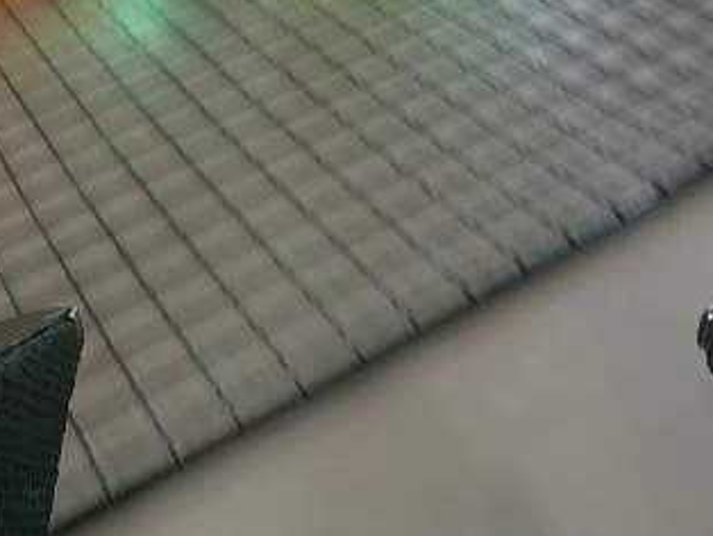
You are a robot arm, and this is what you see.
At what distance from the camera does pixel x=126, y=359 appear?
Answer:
0.174 meters
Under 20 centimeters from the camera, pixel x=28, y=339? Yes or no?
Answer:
yes
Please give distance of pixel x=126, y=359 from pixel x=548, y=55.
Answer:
0.136 meters
